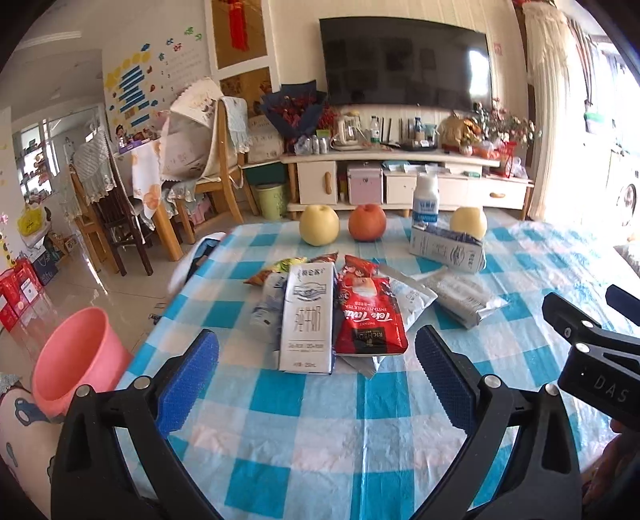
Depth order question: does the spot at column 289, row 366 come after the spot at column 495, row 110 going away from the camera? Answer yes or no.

No

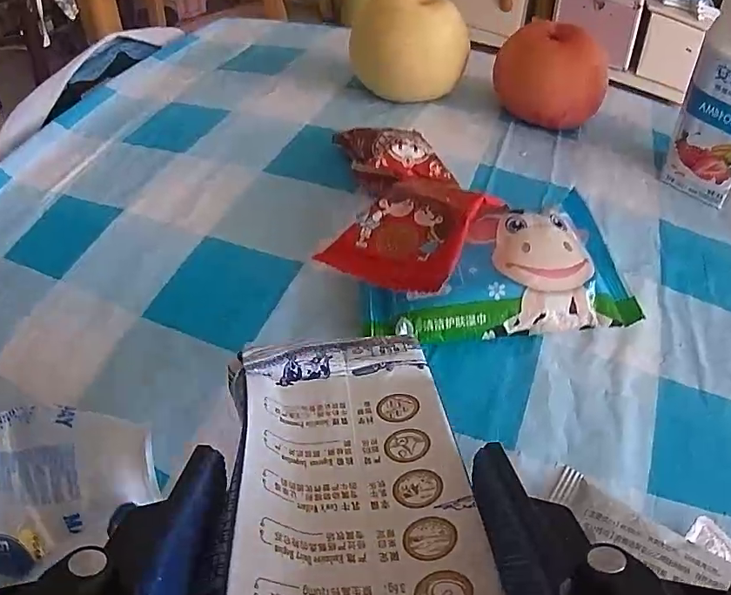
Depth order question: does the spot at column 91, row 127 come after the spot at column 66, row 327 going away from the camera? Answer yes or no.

Yes

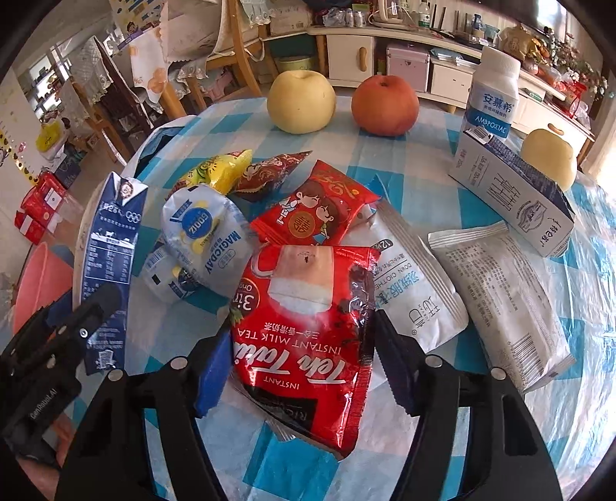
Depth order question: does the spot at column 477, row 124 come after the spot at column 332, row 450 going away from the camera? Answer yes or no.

Yes

